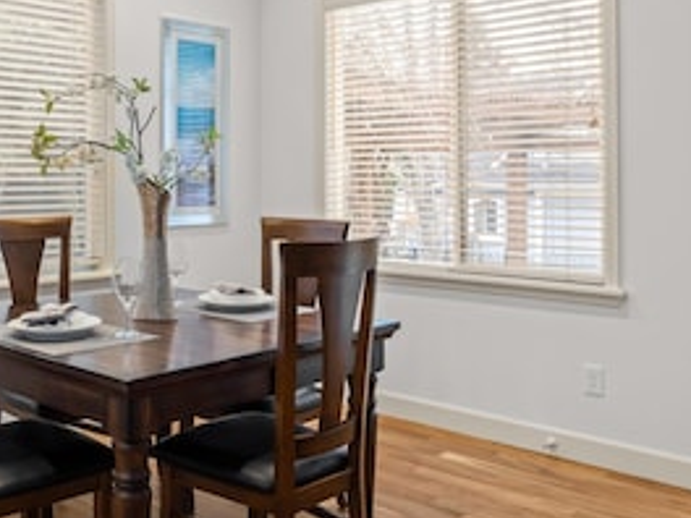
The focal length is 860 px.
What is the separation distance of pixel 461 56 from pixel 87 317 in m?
2.46

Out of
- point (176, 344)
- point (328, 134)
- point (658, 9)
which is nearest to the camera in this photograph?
point (176, 344)

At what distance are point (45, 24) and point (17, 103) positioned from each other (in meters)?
0.41

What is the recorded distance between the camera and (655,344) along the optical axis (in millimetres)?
3870

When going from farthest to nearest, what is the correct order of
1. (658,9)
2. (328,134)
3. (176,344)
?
(328,134) → (658,9) → (176,344)

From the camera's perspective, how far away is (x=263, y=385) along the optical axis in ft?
7.98

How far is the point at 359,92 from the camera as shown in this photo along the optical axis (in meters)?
4.70

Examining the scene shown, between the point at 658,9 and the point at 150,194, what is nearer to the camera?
the point at 150,194

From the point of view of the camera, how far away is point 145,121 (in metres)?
4.36

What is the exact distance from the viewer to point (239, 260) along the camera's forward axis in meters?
5.08

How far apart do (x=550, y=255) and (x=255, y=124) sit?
73.8 inches

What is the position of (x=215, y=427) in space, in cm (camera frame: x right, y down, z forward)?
(-40, 50, 260)

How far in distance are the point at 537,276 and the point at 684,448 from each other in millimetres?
879

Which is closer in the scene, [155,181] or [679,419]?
[155,181]

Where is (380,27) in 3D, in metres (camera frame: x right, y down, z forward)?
(0.18, -1.24, 4.57)

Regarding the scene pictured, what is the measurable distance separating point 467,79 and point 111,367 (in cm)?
269

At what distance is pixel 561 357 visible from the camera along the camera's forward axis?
412 centimetres

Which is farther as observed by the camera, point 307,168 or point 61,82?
point 307,168

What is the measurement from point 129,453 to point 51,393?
0.30 m

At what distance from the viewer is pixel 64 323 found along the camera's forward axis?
252 centimetres

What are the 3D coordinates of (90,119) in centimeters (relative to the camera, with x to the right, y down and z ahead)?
(-127, -70, 412)

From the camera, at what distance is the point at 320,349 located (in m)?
2.46

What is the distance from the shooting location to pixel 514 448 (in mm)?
4252
